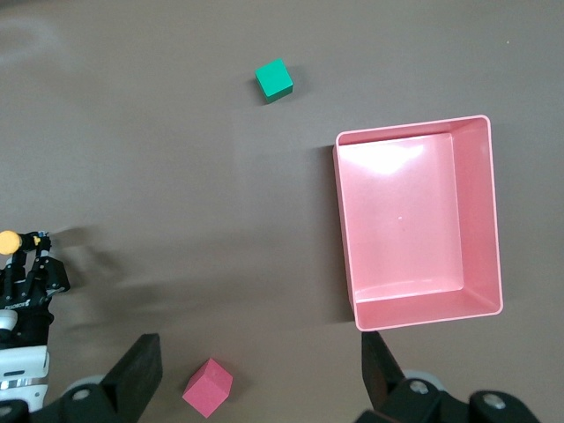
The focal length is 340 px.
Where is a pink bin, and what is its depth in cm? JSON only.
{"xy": [416, 189], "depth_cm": 63.3}
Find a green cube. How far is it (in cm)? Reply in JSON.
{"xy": [273, 77], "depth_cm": 56.9}
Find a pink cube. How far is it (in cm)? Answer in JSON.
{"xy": [208, 388], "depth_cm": 59.5}
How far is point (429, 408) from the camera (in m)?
0.09
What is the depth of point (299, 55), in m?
0.61
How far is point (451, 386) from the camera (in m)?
0.67
